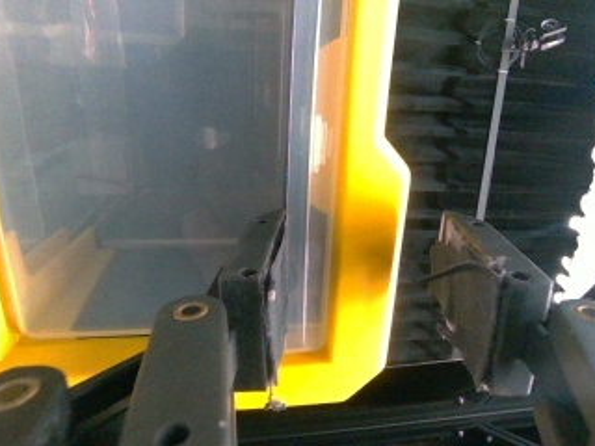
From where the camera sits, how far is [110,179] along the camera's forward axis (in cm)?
8.3

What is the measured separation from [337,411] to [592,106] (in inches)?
80.89

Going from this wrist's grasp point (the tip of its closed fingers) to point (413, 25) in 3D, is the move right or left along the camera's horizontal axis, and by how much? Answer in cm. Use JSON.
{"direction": "right", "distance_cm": 52.4}

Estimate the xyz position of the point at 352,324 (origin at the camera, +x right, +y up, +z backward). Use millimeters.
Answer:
(15, -27, -106)

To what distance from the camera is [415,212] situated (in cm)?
206.7

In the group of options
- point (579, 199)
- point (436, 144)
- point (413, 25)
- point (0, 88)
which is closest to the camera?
point (0, 88)

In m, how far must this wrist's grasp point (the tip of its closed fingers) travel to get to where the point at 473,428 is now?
1.389

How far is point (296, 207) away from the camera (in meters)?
0.084

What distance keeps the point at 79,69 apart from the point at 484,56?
7.128 feet

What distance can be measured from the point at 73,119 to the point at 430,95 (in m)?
2.052

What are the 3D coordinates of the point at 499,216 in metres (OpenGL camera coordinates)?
(1.109, 0.036, -2.144)

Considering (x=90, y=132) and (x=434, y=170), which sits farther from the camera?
(x=434, y=170)

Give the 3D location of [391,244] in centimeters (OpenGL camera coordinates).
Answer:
(2.3, -0.5, -9.9)

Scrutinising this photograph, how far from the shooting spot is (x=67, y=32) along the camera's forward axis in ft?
0.241

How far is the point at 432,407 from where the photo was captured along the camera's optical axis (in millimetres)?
1237

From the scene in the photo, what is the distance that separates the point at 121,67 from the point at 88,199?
2.7 cm

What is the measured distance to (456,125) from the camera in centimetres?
196.7

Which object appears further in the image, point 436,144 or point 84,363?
point 436,144

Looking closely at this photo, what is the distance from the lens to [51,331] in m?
0.096

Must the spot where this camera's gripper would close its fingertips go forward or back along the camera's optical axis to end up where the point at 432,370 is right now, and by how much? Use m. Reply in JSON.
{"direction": "forward", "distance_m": 1.172}

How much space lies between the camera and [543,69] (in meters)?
1.943

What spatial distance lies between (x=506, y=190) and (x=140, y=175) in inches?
92.00

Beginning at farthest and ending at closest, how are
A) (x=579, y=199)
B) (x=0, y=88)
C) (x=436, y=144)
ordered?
(x=579, y=199) → (x=436, y=144) → (x=0, y=88)

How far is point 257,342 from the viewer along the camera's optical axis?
0.069 m

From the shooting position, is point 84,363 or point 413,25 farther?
point 413,25

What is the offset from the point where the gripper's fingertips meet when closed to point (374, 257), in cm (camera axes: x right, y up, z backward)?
(0.3, -0.2, 1.1)

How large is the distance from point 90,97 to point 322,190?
49 mm
